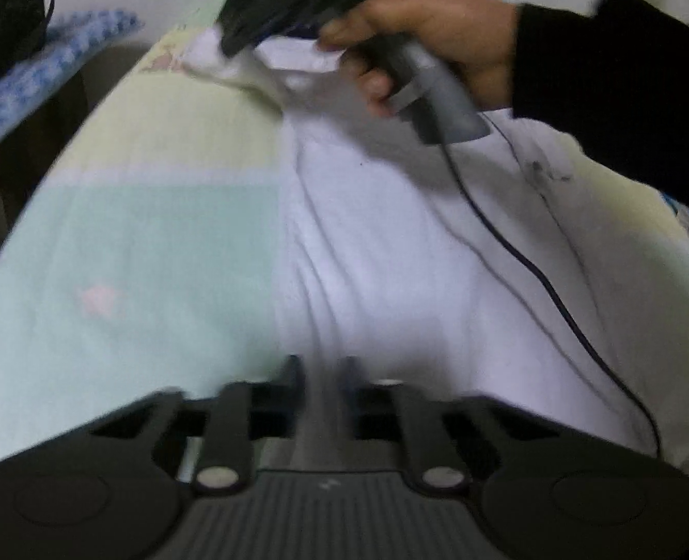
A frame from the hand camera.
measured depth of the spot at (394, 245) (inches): 9.2
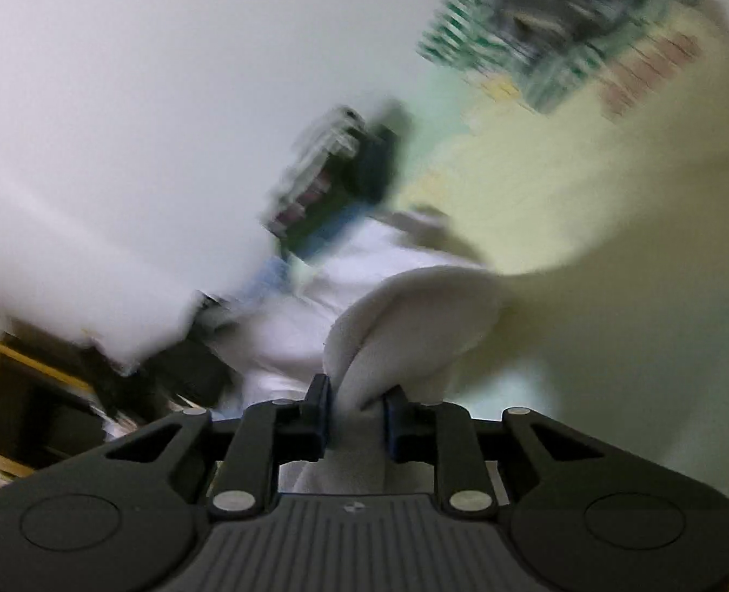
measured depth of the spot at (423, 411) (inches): 3.9
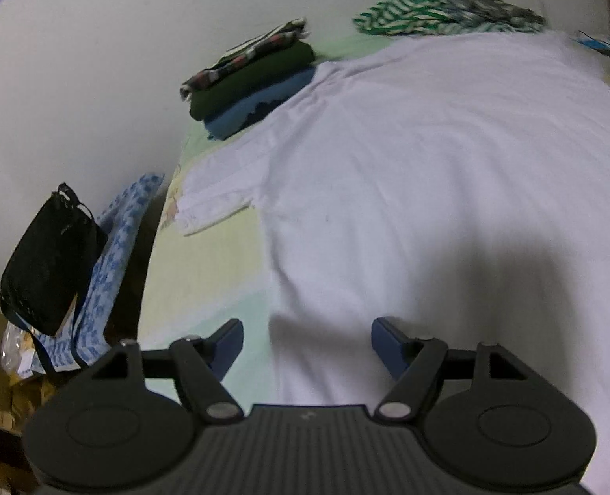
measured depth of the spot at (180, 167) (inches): 18.8
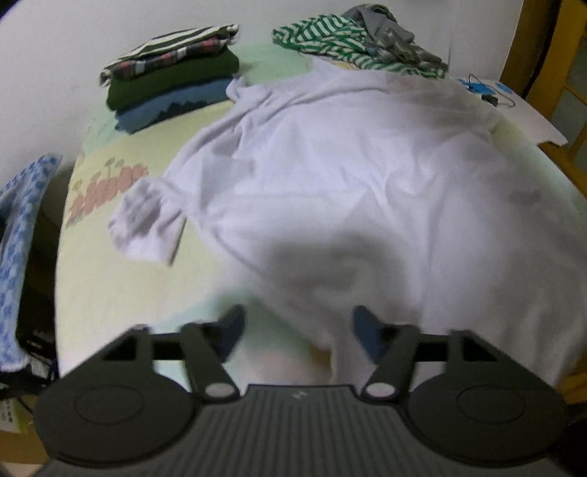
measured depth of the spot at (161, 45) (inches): 12.6
